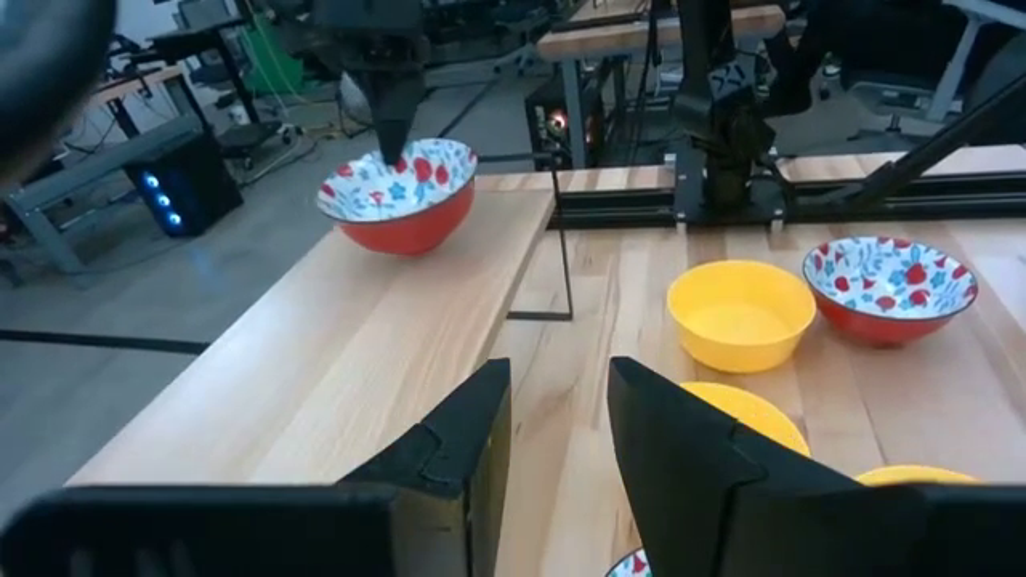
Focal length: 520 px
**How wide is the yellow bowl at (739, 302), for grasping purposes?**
Somewhere near 11 centimeters.

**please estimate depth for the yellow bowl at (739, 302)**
Approximately 50 centimeters.

